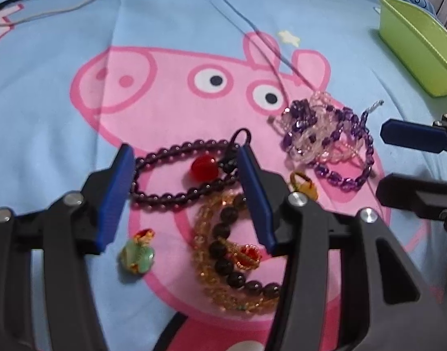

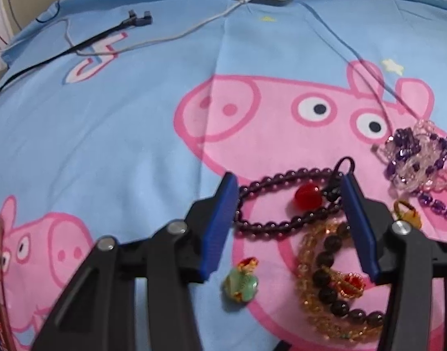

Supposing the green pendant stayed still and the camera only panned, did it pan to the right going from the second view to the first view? yes
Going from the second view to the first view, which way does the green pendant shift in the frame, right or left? left
